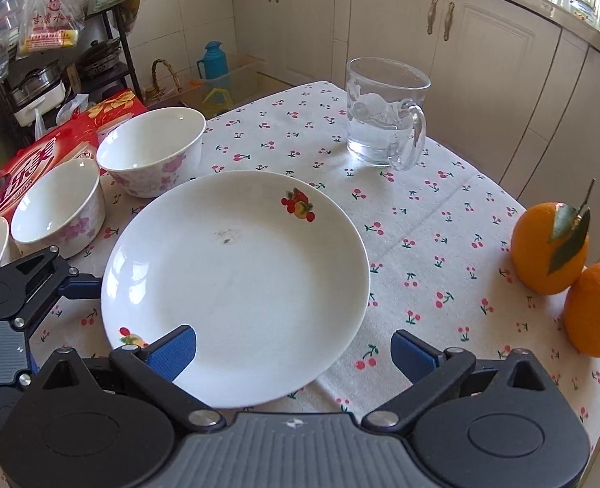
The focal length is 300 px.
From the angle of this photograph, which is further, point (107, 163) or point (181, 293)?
point (107, 163)

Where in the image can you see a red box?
[40, 156]

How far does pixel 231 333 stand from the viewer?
0.643 ft

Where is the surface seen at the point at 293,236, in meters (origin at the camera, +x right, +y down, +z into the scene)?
(-0.005, -0.006, 0.241)

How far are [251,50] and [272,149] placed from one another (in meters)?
1.592

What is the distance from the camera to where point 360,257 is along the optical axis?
198 millimetres

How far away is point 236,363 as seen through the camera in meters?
0.183

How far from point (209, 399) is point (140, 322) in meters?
0.080

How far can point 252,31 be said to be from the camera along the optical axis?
4.517 feet

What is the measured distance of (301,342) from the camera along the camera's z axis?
0.189m

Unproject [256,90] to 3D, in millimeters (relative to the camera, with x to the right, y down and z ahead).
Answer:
(-246, -900, 1596)

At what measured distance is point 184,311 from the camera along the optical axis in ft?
0.671

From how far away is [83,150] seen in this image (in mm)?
393

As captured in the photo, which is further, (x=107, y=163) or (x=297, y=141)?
(x=297, y=141)

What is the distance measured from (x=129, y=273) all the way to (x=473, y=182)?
0.346 meters

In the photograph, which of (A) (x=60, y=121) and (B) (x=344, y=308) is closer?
(B) (x=344, y=308)

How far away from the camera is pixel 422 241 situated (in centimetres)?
24.6

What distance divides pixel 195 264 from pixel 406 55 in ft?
3.459
